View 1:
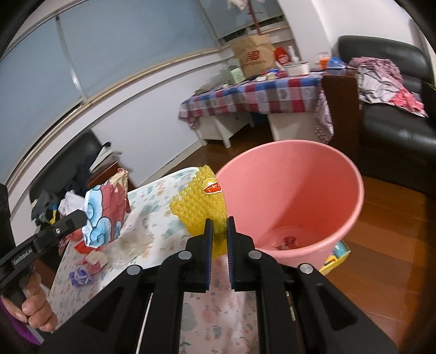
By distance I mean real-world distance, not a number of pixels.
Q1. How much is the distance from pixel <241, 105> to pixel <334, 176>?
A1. 99.6 centimetres

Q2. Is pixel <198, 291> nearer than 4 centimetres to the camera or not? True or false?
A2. False

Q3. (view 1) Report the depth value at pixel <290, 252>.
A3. 13.6 centimetres

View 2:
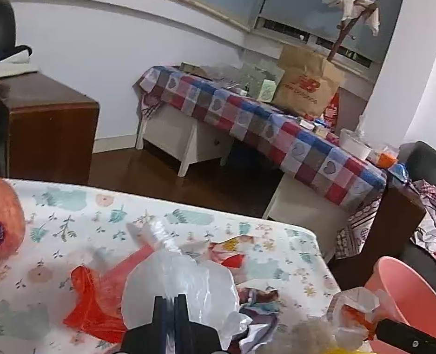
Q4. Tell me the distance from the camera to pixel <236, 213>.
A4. 145.6 centimetres

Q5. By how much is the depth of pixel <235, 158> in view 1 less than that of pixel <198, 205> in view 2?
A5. 109.2 centimetres

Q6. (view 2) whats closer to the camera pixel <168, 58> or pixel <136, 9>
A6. Pixel <136, 9>

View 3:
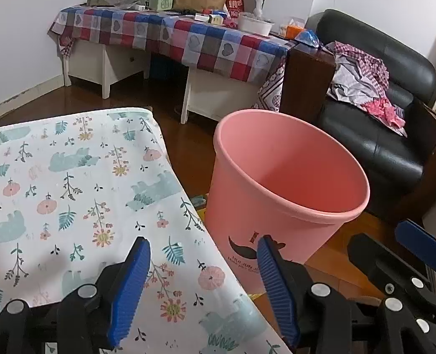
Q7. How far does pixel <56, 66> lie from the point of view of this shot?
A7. 129.2 centimetres

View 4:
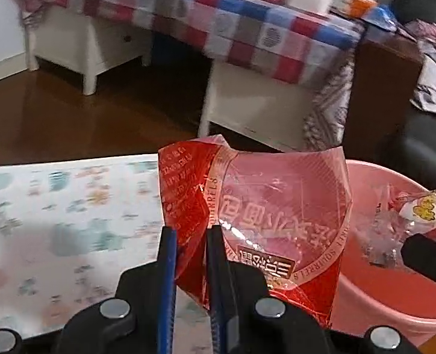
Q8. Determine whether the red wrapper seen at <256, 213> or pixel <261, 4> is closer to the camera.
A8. The red wrapper seen at <256, 213>

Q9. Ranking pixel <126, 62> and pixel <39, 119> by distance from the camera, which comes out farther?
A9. Pixel <126, 62>

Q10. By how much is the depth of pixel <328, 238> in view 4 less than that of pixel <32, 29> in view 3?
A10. 82.3 centimetres

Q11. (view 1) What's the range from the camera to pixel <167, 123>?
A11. 151.1 centimetres

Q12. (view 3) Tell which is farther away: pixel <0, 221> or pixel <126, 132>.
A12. Pixel <126, 132>

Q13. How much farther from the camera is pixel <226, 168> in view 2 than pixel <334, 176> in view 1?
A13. 167.6 centimetres

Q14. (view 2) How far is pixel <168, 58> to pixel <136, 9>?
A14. 42.9 centimetres

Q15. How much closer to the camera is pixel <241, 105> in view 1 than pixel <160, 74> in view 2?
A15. 41.1 centimetres

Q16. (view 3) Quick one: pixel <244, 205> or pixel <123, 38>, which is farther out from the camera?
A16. Pixel <123, 38>

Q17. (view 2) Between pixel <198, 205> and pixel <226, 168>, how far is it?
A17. 56.9 centimetres

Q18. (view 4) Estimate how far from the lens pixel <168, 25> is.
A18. 111.9 centimetres

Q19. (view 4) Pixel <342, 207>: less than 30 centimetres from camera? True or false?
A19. True

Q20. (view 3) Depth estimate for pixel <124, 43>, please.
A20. 110.3 centimetres

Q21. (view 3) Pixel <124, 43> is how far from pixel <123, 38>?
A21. 2.9 centimetres

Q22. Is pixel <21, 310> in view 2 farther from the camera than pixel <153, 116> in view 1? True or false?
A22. False

